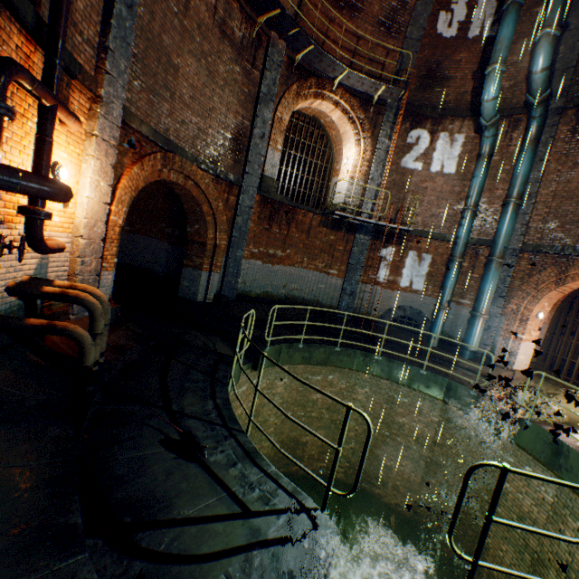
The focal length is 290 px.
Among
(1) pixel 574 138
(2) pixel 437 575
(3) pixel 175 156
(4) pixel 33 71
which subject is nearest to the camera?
(4) pixel 33 71

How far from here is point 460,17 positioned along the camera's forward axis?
439 inches

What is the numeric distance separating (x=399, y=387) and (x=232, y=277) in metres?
7.13

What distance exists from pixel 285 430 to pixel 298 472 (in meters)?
1.95

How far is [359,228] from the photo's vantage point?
12.7 metres

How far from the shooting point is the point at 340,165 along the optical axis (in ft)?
47.9

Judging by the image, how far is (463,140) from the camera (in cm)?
1184

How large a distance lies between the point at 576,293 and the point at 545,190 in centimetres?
452

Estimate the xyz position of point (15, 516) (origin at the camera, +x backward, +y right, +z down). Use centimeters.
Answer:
(-231, -219, 181)

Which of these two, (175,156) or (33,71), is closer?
(33,71)

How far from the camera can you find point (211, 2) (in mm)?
7930

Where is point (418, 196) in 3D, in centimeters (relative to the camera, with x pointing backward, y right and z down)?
(-1144, 509, -366)

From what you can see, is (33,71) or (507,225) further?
(507,225)

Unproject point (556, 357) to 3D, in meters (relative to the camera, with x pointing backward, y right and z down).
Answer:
(-11.67, 10.78, 2.75)

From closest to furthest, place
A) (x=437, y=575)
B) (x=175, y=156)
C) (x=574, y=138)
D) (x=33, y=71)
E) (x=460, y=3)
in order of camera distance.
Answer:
(x=33, y=71)
(x=175, y=156)
(x=437, y=575)
(x=574, y=138)
(x=460, y=3)

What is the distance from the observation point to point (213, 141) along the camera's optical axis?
9156mm

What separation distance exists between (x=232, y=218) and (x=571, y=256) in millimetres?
11522

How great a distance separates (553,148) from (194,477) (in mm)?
14367

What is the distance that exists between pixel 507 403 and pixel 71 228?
39.4 feet

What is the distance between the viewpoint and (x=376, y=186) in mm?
12484

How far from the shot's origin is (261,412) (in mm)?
9336

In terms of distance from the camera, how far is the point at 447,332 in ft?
39.6

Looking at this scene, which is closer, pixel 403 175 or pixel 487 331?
pixel 487 331
